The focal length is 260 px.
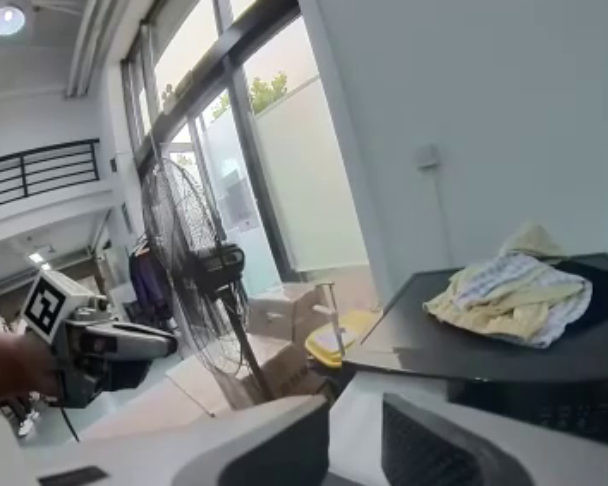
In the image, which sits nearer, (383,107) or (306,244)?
(383,107)

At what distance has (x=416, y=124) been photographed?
92.4cm

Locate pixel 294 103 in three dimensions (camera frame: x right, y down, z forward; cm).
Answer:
(-8.7, -94.9, 170.1)

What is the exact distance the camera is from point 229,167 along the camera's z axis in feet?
7.576

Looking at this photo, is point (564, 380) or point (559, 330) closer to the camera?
point (564, 380)

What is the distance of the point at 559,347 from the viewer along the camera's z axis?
0.802ft

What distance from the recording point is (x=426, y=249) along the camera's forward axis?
101.5 centimetres

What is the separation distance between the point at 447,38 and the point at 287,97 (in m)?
1.188

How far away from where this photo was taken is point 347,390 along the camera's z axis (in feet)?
1.371

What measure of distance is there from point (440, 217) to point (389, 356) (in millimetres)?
733

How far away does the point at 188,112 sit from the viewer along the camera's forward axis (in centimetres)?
251.7

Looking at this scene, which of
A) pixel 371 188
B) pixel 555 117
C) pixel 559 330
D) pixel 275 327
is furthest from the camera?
pixel 275 327

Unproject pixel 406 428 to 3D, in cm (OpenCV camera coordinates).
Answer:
(3.5, 6.8, 7.5)

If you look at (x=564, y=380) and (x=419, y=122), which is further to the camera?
(x=419, y=122)

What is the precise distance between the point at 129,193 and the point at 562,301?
15.054 ft

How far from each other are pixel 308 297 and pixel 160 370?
236.3 cm

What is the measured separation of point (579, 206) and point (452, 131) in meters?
0.540

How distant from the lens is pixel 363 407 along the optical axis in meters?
0.365

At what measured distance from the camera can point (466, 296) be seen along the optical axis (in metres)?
0.424

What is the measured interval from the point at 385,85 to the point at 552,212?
0.819 m

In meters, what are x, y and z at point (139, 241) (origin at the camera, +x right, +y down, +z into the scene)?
(-2.064, -0.051, 3.112)

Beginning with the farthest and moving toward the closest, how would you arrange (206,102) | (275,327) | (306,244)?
(206,102) → (306,244) → (275,327)

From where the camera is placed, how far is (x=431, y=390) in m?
0.328
